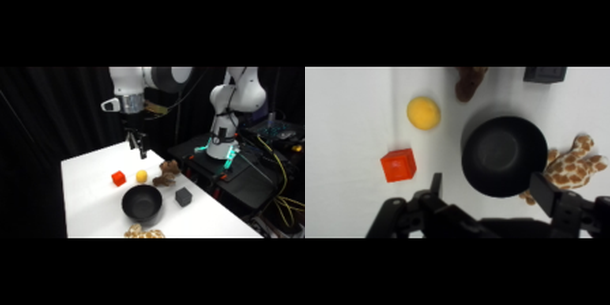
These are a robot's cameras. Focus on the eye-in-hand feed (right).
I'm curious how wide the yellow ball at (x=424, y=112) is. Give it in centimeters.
roughly 6.2 centimeters
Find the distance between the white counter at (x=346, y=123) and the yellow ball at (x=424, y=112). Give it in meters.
roughly 0.194 meters
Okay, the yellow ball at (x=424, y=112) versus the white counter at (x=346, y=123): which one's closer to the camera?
the yellow ball
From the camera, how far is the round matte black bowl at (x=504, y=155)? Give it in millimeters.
roughly 392 millimeters
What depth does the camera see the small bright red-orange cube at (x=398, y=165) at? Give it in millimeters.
roughly 344 millimeters
